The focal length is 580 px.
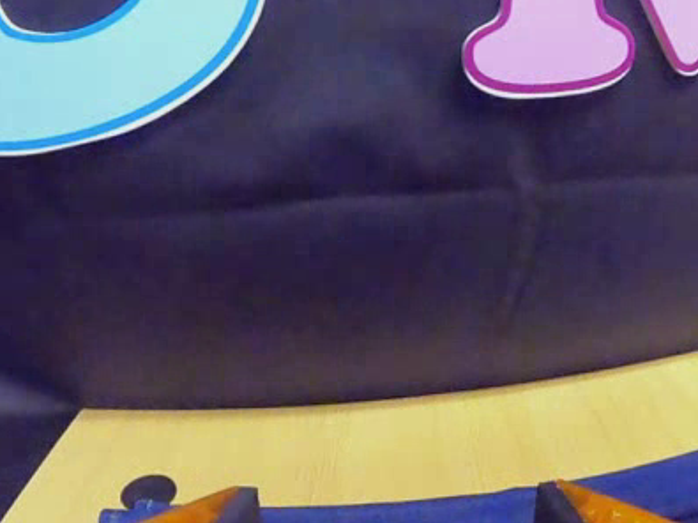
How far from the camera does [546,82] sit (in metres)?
0.315

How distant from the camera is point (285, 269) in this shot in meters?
0.403

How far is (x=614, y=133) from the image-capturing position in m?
0.340

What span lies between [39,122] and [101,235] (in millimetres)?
104

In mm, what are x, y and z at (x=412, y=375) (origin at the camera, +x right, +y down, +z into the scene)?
(55, 115, 490)

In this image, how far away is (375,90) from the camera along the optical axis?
318mm

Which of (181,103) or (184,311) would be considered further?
(184,311)

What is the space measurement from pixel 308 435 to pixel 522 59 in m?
0.404

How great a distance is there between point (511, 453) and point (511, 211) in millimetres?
239

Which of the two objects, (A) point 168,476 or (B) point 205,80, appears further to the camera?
(A) point 168,476

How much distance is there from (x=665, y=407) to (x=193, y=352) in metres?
0.430

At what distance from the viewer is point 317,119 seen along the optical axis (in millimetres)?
326

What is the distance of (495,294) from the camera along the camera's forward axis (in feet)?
1.403

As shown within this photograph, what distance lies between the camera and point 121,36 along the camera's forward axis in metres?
0.285

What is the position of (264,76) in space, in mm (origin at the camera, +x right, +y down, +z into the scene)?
(-50, -120, 307)

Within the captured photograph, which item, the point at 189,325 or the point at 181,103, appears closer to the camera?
the point at 181,103

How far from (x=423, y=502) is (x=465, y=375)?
0.465 feet

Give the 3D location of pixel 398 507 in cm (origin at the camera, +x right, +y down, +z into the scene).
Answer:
(3.5, 21.8, 40.1)

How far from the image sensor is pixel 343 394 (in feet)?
1.672

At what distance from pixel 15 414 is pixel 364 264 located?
0.430 m

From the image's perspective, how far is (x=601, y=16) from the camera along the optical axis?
0.290 meters
